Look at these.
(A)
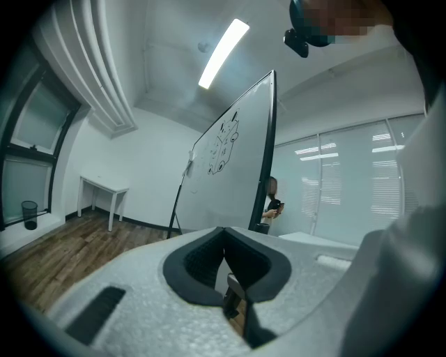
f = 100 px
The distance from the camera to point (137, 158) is 6.2 ft.
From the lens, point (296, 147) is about 5.6 ft away.
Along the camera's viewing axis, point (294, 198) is 5.0 ft out.
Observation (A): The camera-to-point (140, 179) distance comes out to 6.3 ft.
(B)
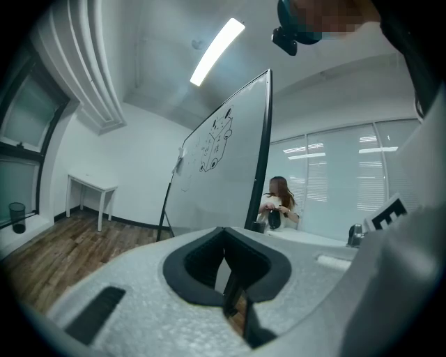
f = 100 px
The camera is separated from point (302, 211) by 4.4 ft.
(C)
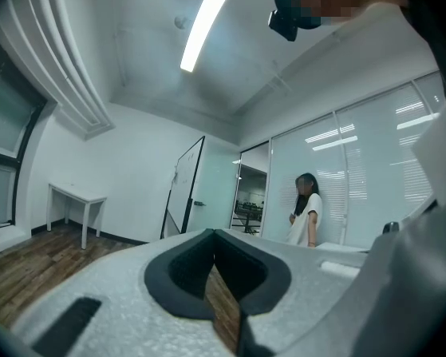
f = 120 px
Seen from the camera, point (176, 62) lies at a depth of 5.3 ft.
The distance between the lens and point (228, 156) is 9.1 ft.
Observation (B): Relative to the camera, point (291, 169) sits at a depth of 5.4 ft.
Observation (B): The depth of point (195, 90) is 7.3 ft.
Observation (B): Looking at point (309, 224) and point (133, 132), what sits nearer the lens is point (309, 224).
